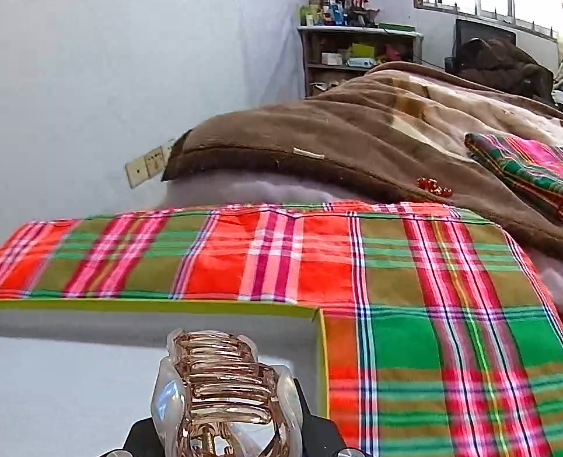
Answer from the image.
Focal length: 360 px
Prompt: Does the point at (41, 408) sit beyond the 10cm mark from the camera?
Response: Yes.

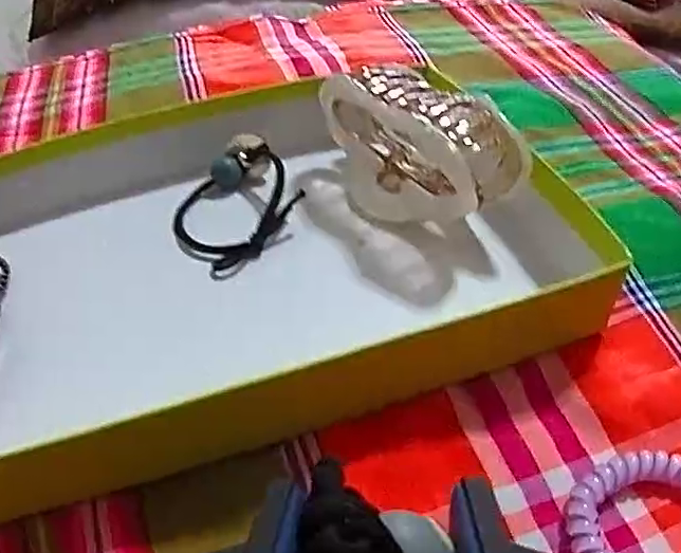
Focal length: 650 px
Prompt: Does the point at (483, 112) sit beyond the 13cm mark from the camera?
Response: Yes.

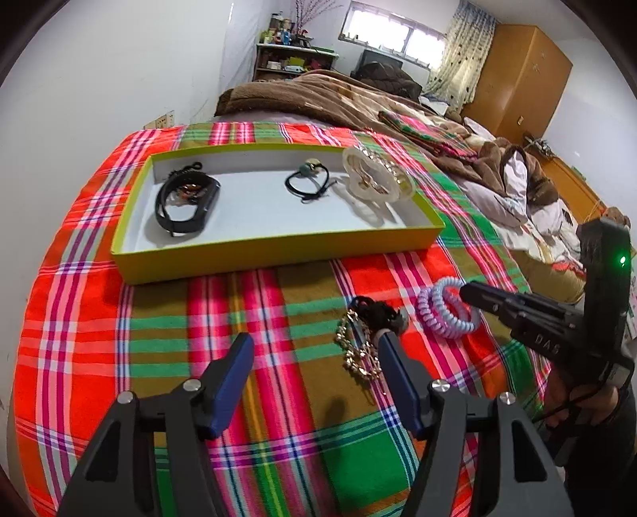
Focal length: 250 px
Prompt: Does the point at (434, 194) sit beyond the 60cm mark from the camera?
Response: No.

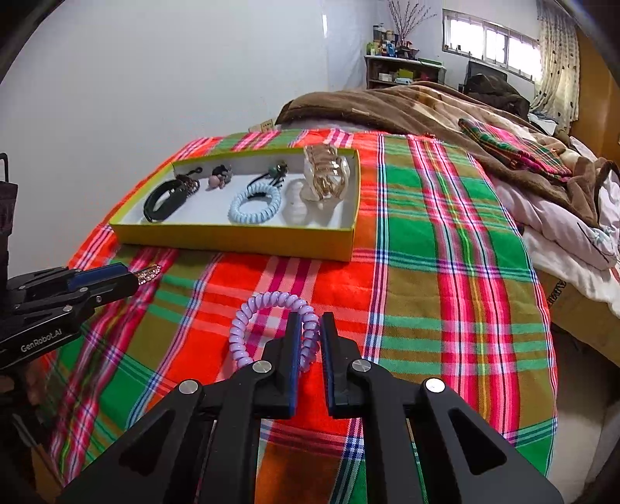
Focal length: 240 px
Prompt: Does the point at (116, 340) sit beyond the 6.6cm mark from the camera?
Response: Yes.

